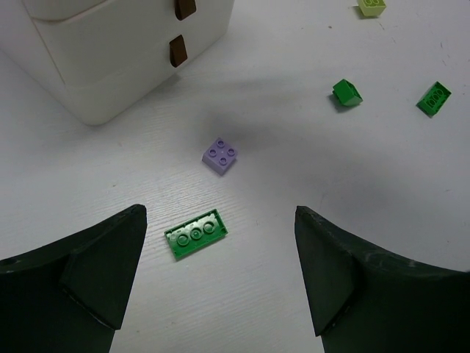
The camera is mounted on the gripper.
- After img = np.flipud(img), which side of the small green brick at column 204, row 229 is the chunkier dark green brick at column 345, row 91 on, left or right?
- Right.
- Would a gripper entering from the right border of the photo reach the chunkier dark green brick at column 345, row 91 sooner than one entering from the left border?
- Yes.
